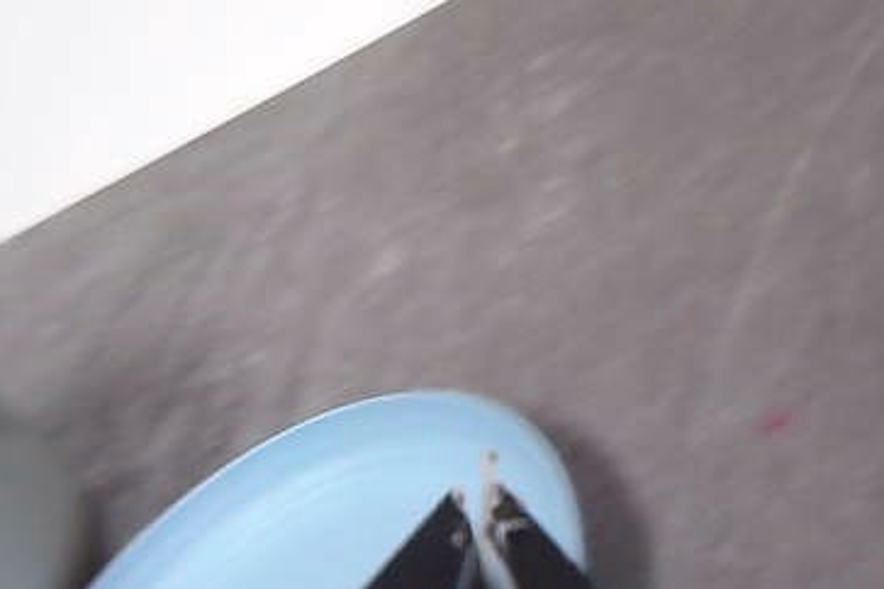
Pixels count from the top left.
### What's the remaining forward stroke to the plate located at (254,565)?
19.5 centimeters.

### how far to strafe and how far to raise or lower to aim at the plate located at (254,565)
Left by 7.5 centimeters, down by 14.1 centimeters.

